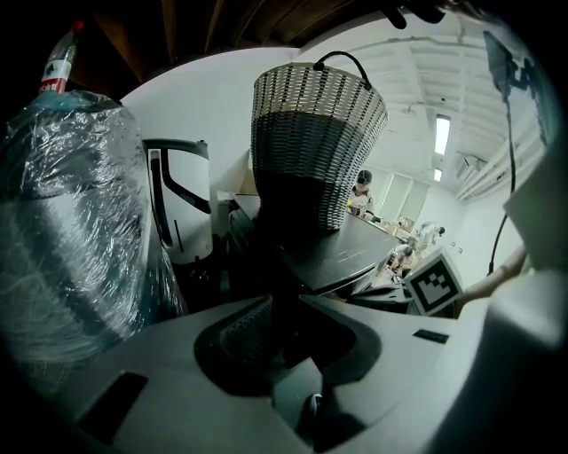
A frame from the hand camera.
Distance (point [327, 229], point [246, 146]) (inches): 53
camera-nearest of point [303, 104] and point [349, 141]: point [303, 104]
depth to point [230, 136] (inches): 44
